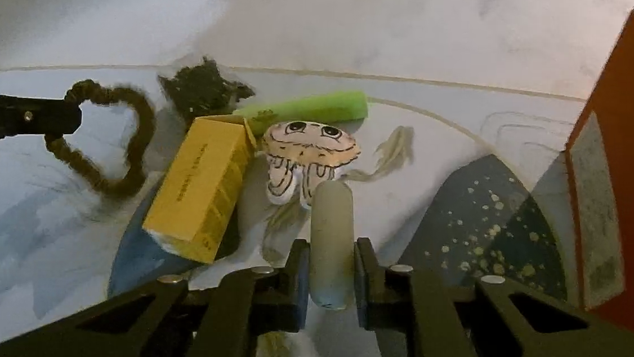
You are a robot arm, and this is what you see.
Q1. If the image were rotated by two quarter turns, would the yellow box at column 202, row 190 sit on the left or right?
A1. right

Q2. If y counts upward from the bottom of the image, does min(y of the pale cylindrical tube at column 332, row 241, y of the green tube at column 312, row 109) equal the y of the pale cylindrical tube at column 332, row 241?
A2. yes

